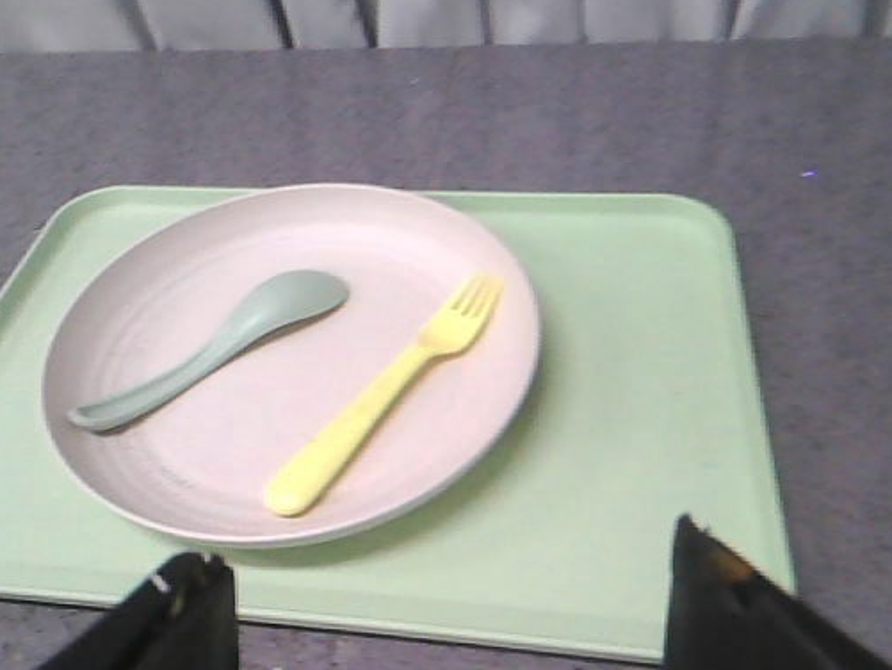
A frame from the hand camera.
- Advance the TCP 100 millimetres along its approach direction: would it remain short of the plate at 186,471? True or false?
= True.
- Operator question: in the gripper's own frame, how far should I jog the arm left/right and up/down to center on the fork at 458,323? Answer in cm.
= 1.0 to the right / 5.7 down
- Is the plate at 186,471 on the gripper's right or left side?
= left
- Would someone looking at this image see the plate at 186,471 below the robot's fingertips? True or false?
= False.
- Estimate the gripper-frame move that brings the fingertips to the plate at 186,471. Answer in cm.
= 11.0 to the left / 10.5 down / 24.5 forward
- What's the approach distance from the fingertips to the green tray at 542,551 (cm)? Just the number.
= 19.8
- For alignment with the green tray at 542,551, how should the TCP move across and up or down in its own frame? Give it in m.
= 0.040 to the right / 0.116 down
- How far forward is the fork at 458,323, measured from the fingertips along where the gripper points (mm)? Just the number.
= 306
